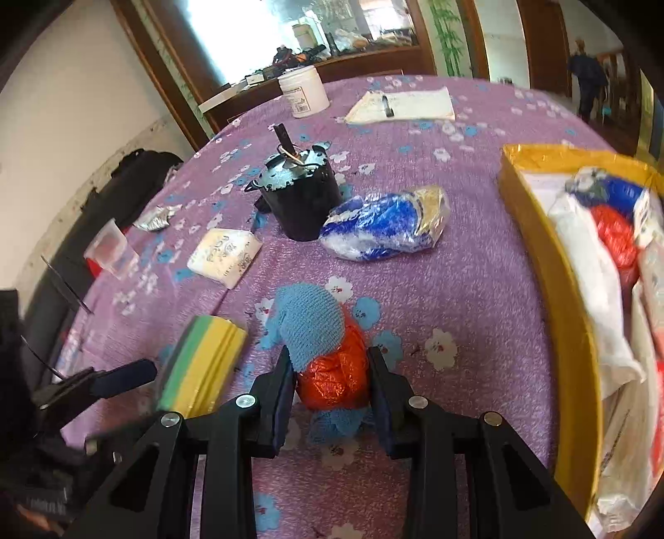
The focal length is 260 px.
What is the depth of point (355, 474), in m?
0.095
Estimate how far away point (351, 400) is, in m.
0.091
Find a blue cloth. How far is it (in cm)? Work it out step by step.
Location: (305, 319)
Endpoints: (285, 344), (330, 293)
Size in pixels = sqrt((330 - 285)^2 + (344 - 293)^2) = 68 px
Physical size: about 2.9 cm
Distance = focal length * physical size / size in pixels = 260 * 2.9 / 68 = 11.1 cm
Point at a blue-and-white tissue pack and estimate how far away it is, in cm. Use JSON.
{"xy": [372, 227], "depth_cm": 14.6}
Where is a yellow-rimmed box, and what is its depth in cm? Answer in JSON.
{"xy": [517, 190], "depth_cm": 12.6}
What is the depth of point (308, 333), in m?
0.101
